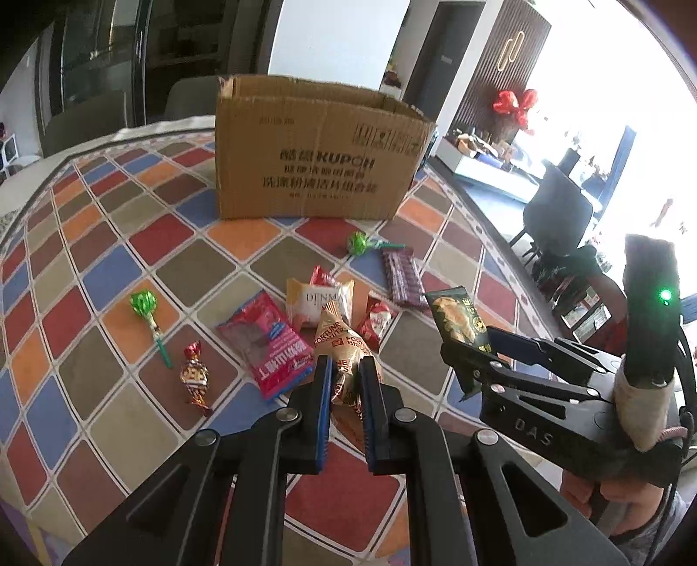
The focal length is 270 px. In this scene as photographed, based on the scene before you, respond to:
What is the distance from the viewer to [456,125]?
2.048m

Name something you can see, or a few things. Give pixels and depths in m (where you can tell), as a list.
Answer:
- open cardboard box (314, 153): 0.244 m
- tan Fortune biscuit packet (342, 348): 0.131 m
- wrapped candy (196, 375): 0.167 m
- white packet (318, 301)
- pink packet (270, 344): 0.198 m
- table (109, 270)

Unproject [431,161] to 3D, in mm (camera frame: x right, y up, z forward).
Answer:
(208, 328, 569)

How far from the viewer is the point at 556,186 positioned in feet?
3.039

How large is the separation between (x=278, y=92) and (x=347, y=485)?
0.443m

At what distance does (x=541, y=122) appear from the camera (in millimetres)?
1907

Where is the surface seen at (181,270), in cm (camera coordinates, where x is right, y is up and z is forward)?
(-16.5, 2.6, 23.3)

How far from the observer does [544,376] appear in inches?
10.24

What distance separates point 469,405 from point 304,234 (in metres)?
0.255

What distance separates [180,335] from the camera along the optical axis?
0.643ft

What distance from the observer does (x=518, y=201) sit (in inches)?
102.36

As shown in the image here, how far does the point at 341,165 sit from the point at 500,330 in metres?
0.224

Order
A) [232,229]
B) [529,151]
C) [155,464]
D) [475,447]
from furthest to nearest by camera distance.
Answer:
1. [529,151]
2. [232,229]
3. [155,464]
4. [475,447]

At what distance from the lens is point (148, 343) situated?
0.598ft

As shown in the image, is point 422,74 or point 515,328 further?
point 422,74

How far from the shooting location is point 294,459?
6.2cm

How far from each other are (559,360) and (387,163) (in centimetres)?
25.7

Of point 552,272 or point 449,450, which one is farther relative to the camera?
point 552,272
